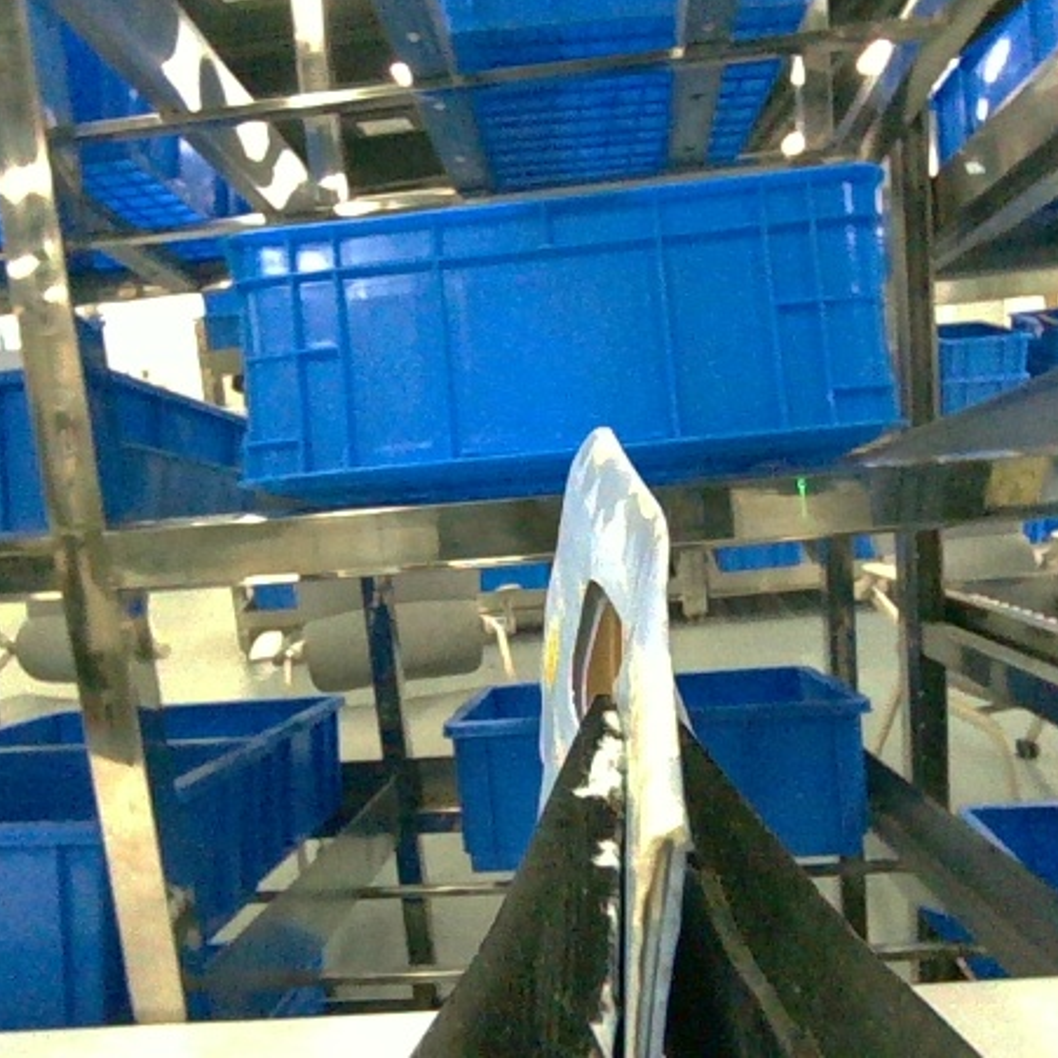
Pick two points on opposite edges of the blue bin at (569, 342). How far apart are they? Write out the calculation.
True size ≈ 39.4 cm
Edge pixels: (247, 374), (882, 311)
Size in pixels = √((882 − 247)² + (374 − 311)²) = 638 px
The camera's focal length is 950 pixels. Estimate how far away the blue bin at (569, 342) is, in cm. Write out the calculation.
Distance = focal length × true size / size in pixels = 950 × 39.4 / 638 = 58.7 cm
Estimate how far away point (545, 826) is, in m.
0.076
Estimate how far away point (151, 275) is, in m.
1.200
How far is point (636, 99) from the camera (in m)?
0.911
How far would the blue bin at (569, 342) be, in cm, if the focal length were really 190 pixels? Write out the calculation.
Distance = focal length × true size / size in pixels = 190 × 39.4 / 638 = 11.7 cm
